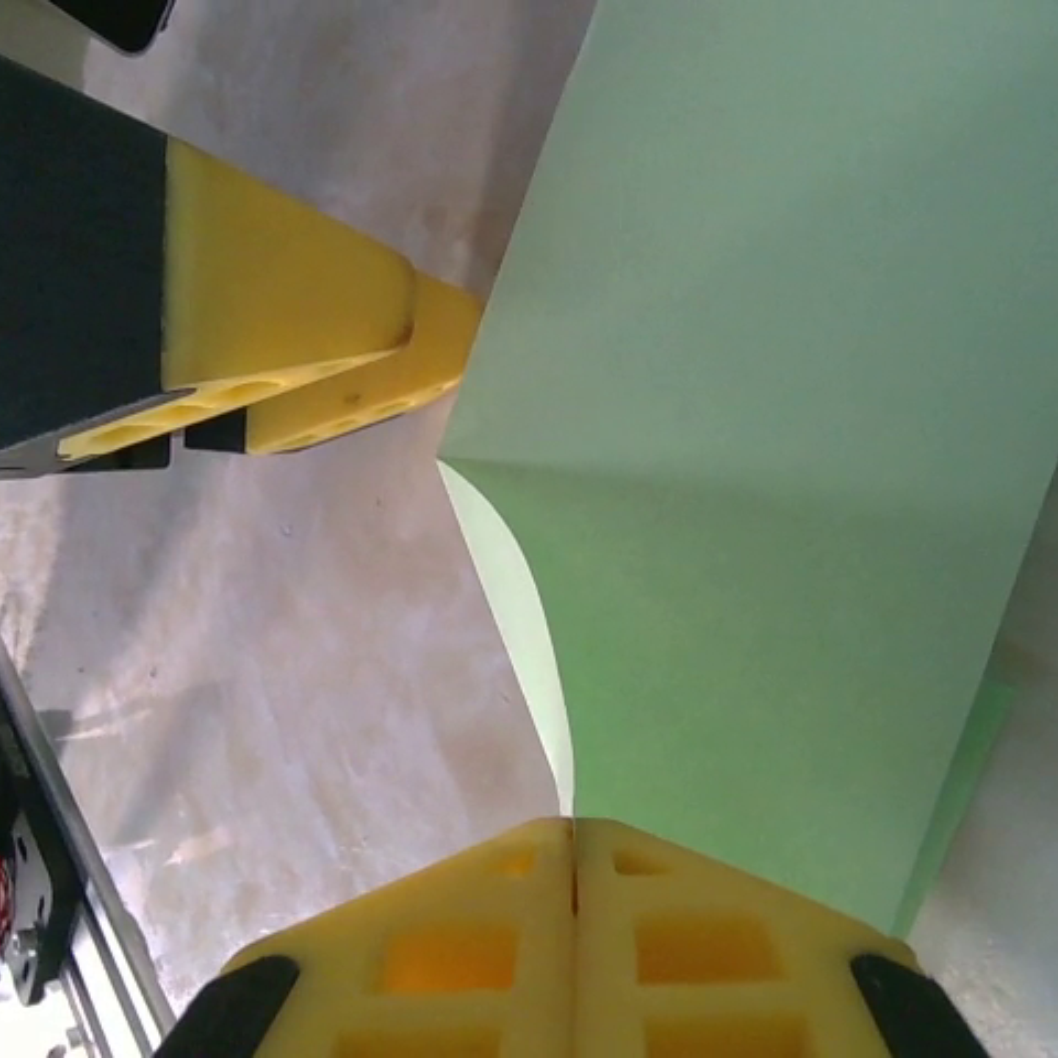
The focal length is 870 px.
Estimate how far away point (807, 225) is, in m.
0.136
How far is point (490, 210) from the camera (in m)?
0.205
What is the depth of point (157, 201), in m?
0.120
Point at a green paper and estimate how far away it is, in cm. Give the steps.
Pixel: (825, 236)
Edge pixels: (503, 272), (1052, 465)
Span in pixels = sqrt((1052 - 503)^2 + (465 - 272)^2) = 582 px
True span ≈ 9.8 cm
Distance from the camera = focal length * true span / span in pixels = 870 * 9.8 / 582 = 14.6 cm
